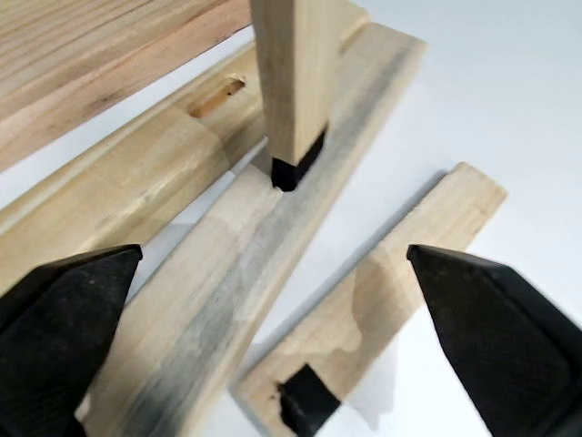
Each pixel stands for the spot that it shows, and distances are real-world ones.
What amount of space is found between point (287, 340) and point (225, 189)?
0.063 m

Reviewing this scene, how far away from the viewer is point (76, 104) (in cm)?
13.4

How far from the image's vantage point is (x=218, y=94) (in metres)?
0.134

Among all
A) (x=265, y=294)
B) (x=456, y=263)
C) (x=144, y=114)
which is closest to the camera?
(x=456, y=263)

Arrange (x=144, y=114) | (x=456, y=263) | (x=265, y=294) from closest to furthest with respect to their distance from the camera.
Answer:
1. (x=456, y=263)
2. (x=265, y=294)
3. (x=144, y=114)

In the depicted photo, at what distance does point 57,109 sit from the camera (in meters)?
0.129

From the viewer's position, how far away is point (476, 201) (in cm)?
12.2

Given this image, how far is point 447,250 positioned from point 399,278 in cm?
2.5

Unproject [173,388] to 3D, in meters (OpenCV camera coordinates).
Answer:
(-0.033, 0.046, 0.082)

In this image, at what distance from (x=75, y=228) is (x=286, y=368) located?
0.289ft

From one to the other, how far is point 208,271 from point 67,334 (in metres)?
0.042

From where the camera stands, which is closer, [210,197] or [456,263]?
[456,263]

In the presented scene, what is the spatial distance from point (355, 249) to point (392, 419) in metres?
0.061

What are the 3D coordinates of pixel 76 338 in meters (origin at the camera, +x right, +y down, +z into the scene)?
(-0.053, 0.026, 0.070)

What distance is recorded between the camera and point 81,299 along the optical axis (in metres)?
0.071

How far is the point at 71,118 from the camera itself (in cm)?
13.5

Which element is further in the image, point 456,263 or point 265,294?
point 265,294

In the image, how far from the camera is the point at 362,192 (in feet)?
0.422

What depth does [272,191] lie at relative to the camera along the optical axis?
0.113m

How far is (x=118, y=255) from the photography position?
0.270 feet

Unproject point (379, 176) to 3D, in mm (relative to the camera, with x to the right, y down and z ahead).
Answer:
(46, -28, 133)

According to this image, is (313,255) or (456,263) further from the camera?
(313,255)

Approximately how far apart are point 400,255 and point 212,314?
7.5 centimetres
